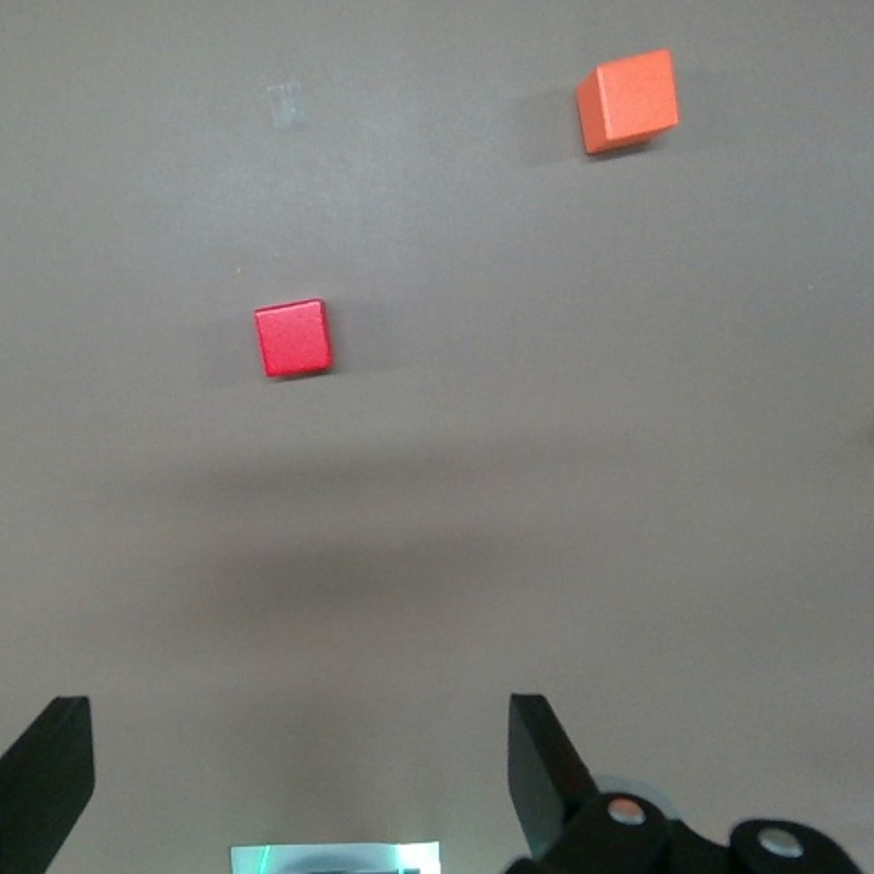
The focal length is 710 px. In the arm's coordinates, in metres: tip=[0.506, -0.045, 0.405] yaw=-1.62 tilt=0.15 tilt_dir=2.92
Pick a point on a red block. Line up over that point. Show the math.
Red block: at (290, 328)
Where the gripper would land: (346, 401)
Error right in the picture ~ -0.038 m
Error up in the picture ~ 0.061 m
Picture right, in the arm's axes = (cos(yaw), sin(yaw)) = (cos(-1.62), sin(-1.62)) = (-0.049, -0.999)
Picture up, in the arm's axes = (-sin(yaw), cos(yaw)) = (0.999, -0.049)
Move = error right * picture right + error up * picture up = -0.038 * (-0.049, -0.999) + 0.061 * (0.999, -0.049) = (0.063, 0.035) m
Target = tip + move = (0.506, -0.045) + (0.063, 0.035) = (0.569, -0.010) m
Length of the move = sqrt(0.063**2 + 0.035**2) = 0.072 m
Lined up to begin with (within 0.02 m)? 0.072 >= 0.02, so no
